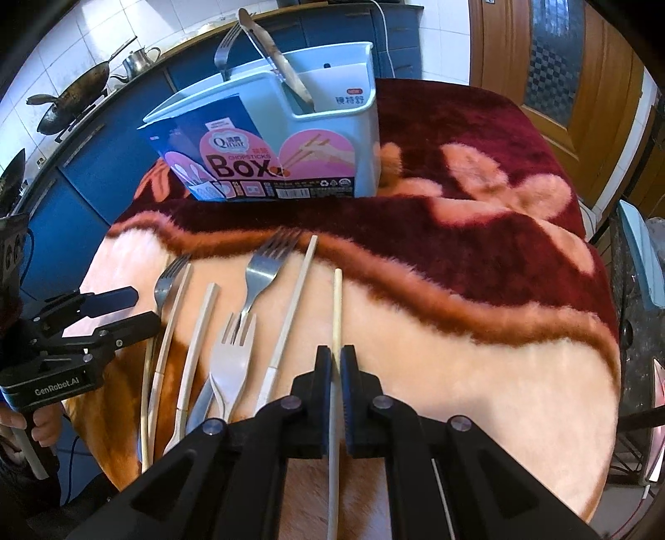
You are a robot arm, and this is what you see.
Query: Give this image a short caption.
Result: Sorting cutlery in a kitchen
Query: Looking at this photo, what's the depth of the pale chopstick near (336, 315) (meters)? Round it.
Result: 0.14 m
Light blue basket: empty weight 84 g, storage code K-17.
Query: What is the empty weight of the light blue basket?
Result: The light blue basket weighs 84 g when empty.
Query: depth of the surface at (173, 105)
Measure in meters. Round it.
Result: 0.12 m
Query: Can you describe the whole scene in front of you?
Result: You are in a kitchen, looking over a surface covered with a plush floral blanket that holds several forks, chopsticks and a light blue plastic basket with utensils in it. Your black gripper jaws reach in from the bottom, and another black gripper held by a hand is at the left. Behind are blue cabinets with pans on the counter, white tiles and a wooden door with a glass panel.
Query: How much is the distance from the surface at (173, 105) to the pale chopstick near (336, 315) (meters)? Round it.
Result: 0.18 m
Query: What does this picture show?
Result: Forks and pale chopsticks lie on a fuzzy brown, cream and maroon blanket in front of a light blue basket, with black gripper jaws in the foreground.
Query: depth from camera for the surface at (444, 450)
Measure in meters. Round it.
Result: 0.06 m
